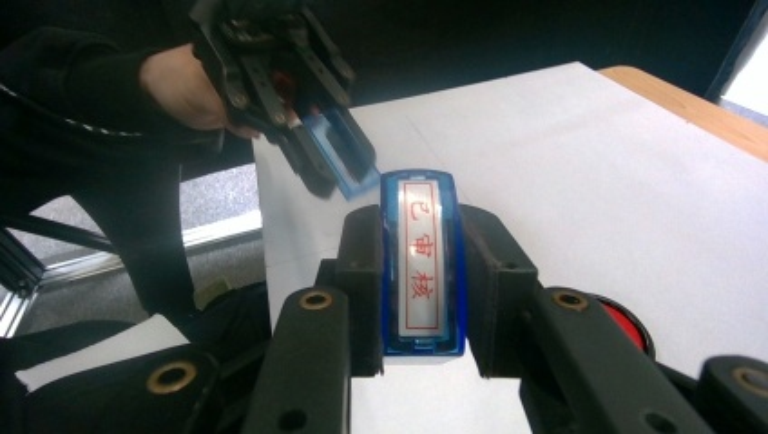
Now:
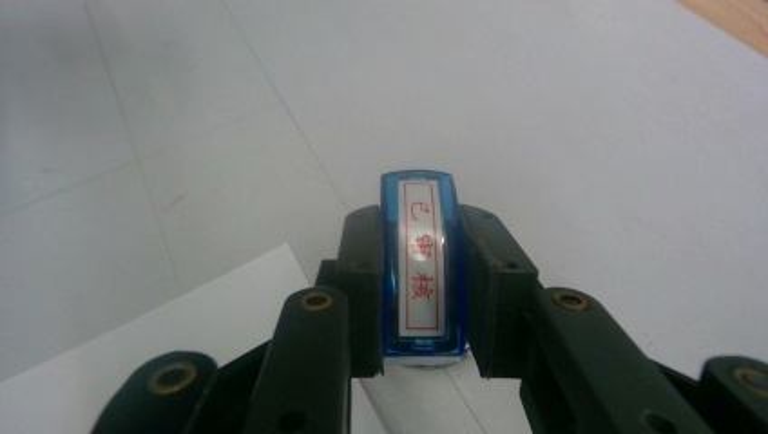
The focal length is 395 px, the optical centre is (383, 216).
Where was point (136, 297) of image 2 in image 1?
hidden
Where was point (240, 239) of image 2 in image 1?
hidden
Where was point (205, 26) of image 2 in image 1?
[419, 160]
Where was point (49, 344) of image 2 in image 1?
hidden
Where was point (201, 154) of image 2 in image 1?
hidden
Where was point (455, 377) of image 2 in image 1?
hidden
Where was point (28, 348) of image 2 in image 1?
hidden
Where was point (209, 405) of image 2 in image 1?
on the gripper
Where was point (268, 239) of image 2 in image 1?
hidden
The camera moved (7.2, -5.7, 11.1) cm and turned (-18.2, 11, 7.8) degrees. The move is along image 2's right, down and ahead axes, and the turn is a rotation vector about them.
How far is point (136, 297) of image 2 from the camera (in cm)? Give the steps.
Same point in image 1: hidden, so can't triangulate
Depth ≈ 19.1 cm
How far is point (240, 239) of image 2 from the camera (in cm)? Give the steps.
Same point in image 1: hidden, so can't triangulate
Depth ≈ 20.5 cm
